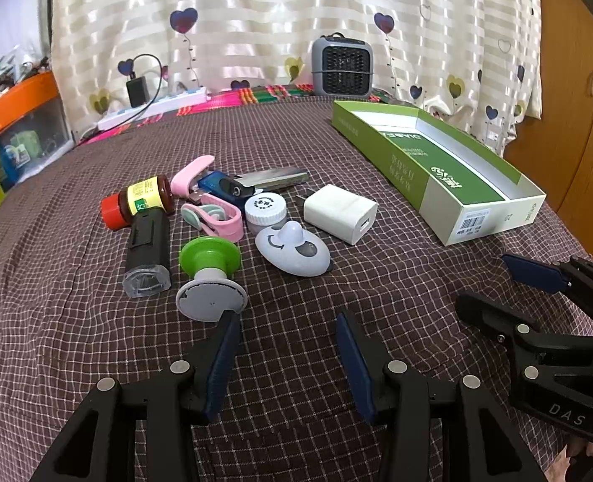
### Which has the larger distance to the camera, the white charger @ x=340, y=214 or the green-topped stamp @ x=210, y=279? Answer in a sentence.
It's the white charger.

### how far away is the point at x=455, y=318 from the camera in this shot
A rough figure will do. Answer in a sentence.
Its depth is about 5 inches.

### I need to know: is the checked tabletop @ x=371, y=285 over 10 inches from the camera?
no

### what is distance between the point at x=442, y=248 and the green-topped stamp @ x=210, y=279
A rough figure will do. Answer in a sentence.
My estimate is 6 inches.

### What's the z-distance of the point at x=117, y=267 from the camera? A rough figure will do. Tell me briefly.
Around 6 inches.

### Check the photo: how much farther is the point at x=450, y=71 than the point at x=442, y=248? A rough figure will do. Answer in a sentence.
The point at x=450, y=71 is 15 inches farther back.

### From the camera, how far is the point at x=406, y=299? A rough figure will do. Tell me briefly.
5 inches from the camera.

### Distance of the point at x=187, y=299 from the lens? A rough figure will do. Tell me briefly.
4 inches, roughly.

